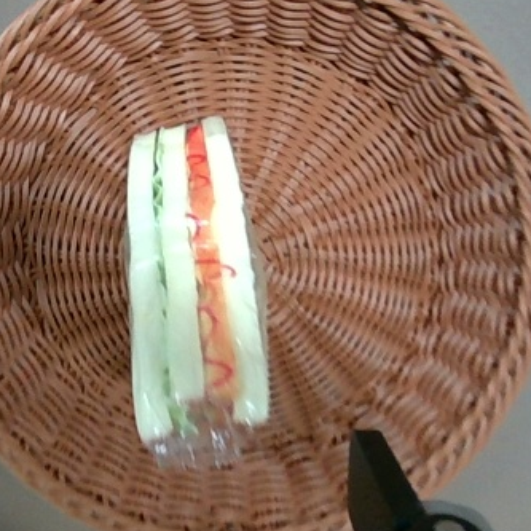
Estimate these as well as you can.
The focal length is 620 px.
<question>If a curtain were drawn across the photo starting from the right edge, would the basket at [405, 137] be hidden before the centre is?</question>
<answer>Yes.</answer>
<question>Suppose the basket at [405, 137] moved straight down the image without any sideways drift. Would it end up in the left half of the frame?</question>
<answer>No.</answer>
